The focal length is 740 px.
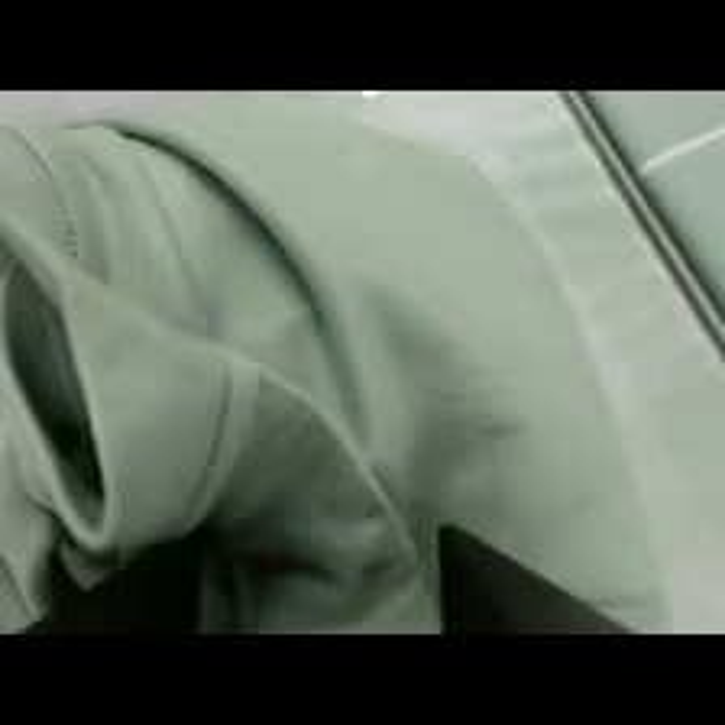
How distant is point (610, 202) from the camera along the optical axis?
209mm

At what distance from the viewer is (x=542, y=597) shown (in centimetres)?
14.9

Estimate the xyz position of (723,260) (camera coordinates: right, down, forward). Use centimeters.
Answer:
(10.9, -3.8, 19.8)

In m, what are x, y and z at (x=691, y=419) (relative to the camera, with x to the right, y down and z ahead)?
(0.098, 0.004, 0.194)

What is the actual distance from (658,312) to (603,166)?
0.045 meters

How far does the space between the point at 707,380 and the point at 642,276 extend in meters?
0.033

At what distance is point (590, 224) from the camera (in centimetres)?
21.0

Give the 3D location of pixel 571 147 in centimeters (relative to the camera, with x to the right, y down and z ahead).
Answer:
(7.4, -7.4, 21.5)

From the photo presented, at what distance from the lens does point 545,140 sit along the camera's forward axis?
0.218 m

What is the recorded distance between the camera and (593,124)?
0.213 m

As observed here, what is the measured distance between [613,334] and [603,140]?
0.185 ft

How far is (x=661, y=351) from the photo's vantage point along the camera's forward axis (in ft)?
0.654

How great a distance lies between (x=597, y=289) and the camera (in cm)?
20.7

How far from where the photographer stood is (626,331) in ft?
0.665

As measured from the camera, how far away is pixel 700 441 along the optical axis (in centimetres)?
19.3
